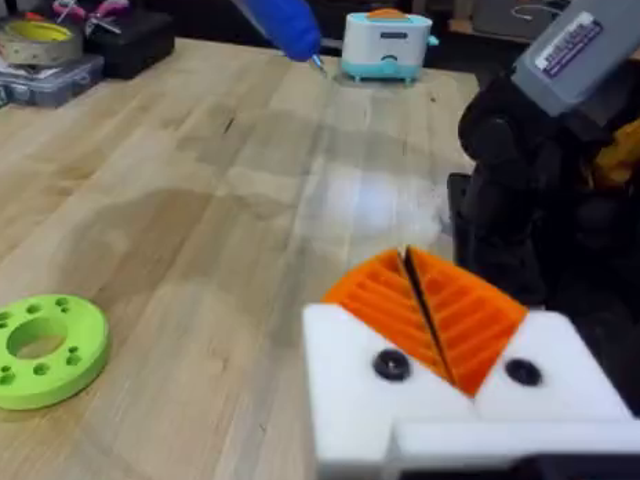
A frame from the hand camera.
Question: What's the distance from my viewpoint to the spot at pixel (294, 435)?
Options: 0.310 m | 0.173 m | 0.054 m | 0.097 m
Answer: 0.310 m

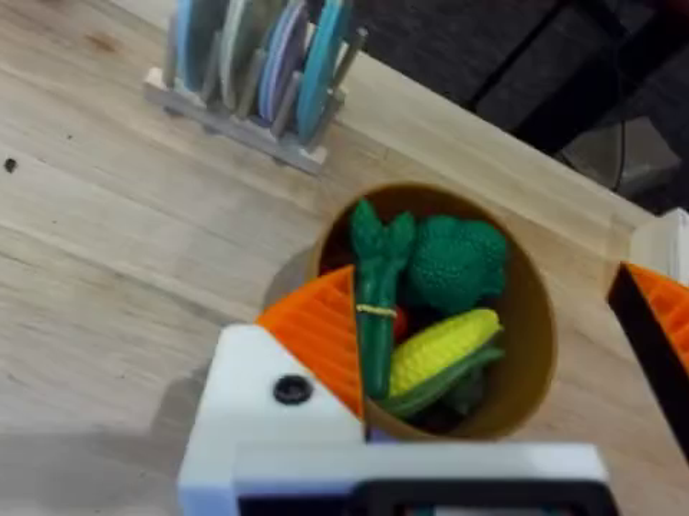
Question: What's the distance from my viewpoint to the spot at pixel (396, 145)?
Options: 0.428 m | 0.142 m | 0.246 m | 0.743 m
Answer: 0.428 m

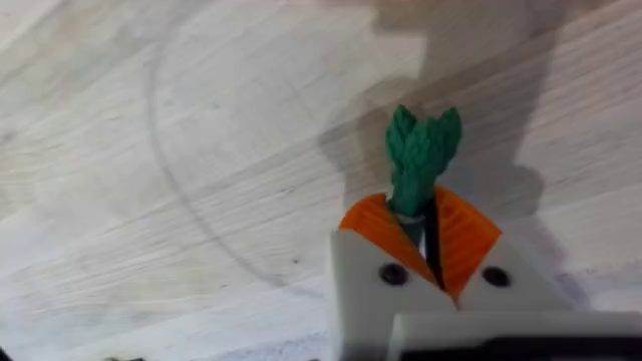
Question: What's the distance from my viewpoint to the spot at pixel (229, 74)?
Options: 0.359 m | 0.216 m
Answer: 0.216 m

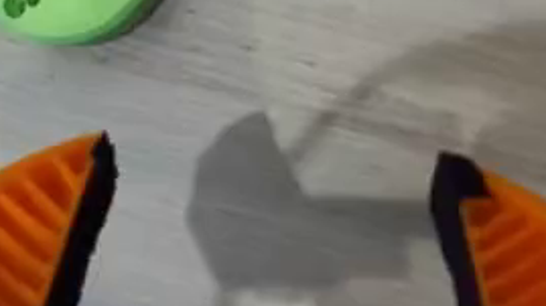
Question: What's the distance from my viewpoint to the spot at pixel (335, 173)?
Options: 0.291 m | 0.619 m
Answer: 0.291 m

